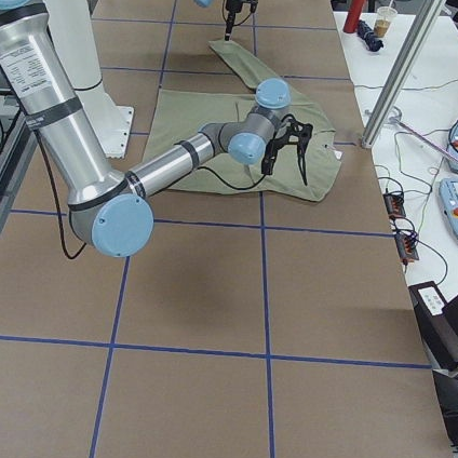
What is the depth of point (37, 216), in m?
1.255
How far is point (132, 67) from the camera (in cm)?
171.8
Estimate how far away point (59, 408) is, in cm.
93.2
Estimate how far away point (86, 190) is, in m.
0.679
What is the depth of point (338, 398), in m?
0.946
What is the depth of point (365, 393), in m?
0.952
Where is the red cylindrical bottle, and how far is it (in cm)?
(358, 4), 195.7 cm
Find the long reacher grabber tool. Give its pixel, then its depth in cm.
(395, 119), 167.4 cm
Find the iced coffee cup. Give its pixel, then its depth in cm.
(382, 19), 203.9 cm
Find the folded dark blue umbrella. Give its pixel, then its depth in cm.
(365, 31), 202.4 cm
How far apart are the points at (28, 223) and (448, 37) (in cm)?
225.5
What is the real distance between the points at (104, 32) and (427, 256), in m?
1.656
